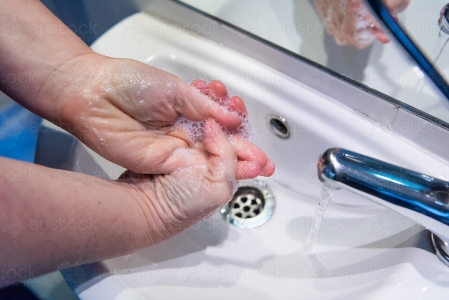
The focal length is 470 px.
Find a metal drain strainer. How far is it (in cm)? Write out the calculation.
Position in the image: (250, 204)
Edges: (229, 222), (269, 188)
Apparent size = √((269 − 229)² + (222 − 188)²) = 52 px
True size ≈ 6.2 cm
Depth = focal length × true size ÷ apparent size = 470 × 6.2 ÷ 52 = 56.0 cm
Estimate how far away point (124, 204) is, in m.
0.42
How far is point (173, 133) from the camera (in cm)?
47.3
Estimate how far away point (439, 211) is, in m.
0.35
